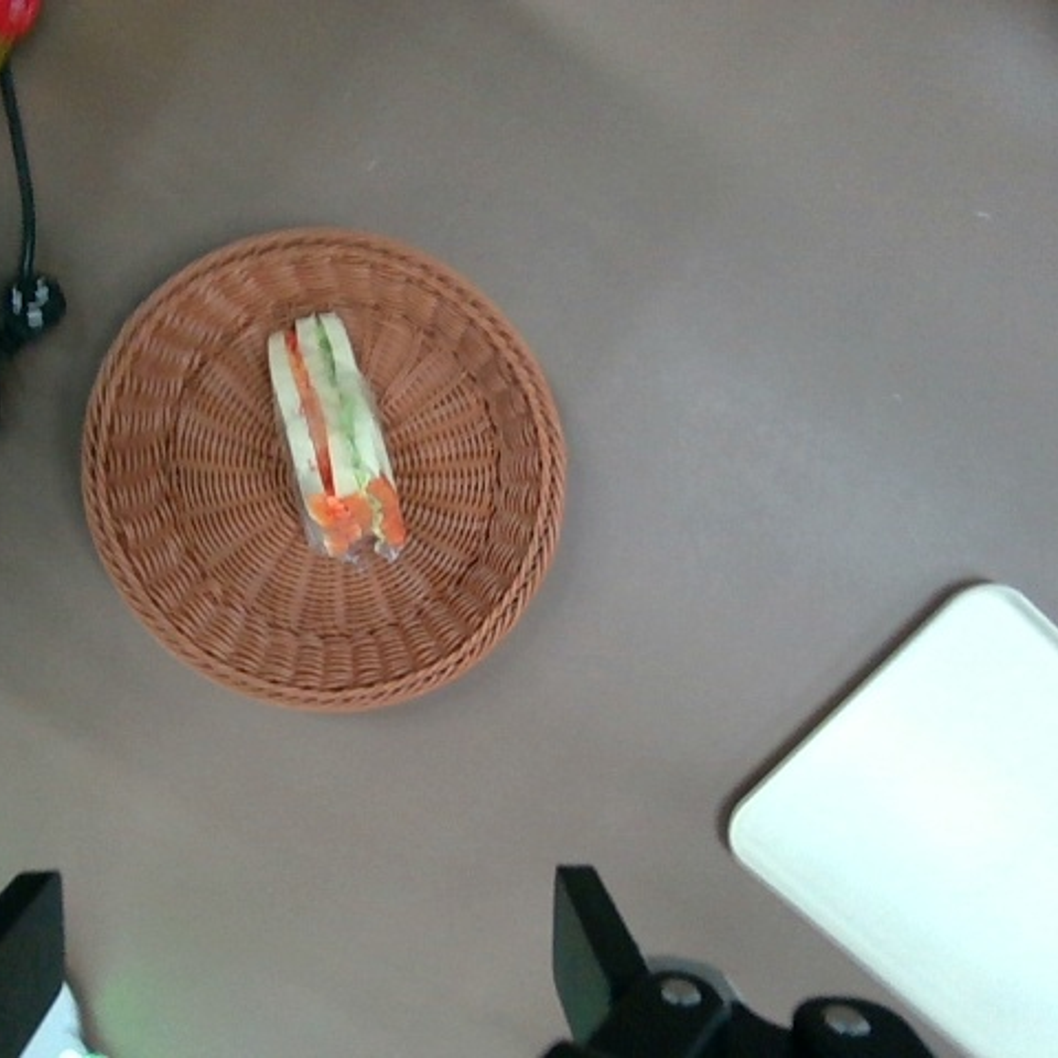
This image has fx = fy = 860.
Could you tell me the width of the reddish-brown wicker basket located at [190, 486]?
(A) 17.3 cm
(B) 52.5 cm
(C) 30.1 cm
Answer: C
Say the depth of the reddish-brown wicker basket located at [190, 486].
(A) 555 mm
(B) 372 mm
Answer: A
